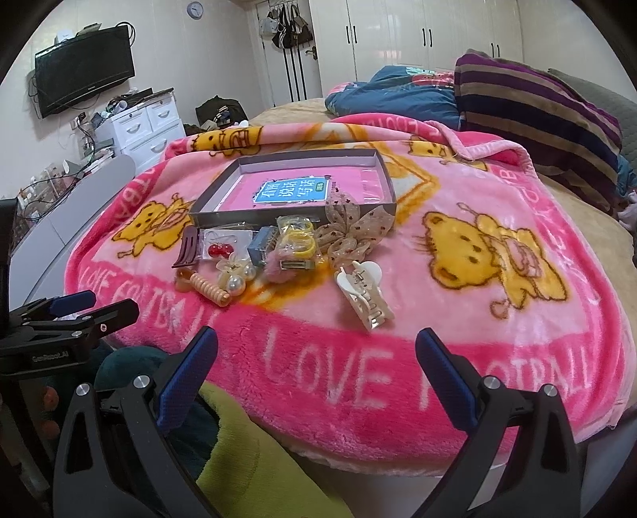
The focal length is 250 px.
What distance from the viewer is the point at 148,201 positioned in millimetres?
479

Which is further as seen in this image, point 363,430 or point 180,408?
point 363,430

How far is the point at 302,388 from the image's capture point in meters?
0.194

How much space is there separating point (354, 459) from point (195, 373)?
171 millimetres

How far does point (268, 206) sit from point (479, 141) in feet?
1.798

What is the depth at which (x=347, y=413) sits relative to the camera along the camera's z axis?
17.5 centimetres

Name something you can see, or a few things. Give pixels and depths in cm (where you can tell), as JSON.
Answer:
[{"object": "shallow grey box", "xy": [392, 201], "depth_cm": 31.9}, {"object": "maroon hair comb", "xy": [187, 247], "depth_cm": 31.2}, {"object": "dotted bow", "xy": [350, 231], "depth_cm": 27.5}, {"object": "striped pillow", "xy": [538, 108]}, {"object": "beige spiral clip", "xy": [207, 289], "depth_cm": 25.5}]

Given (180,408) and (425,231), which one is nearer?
(180,408)

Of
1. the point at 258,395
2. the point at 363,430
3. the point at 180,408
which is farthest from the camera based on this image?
the point at 258,395

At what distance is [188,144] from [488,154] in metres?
0.794

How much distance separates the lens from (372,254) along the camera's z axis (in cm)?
28.4

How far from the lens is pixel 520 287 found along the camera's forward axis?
0.692 feet

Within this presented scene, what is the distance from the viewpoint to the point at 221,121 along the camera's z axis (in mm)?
1827

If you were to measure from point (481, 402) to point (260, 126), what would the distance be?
0.685 m

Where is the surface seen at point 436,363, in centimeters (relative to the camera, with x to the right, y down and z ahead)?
(4.9, 4.2, 8.7)

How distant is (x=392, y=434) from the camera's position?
15.6 cm

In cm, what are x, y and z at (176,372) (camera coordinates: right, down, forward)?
(-5.1, 4.0, 7.2)

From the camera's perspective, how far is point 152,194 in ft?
1.593
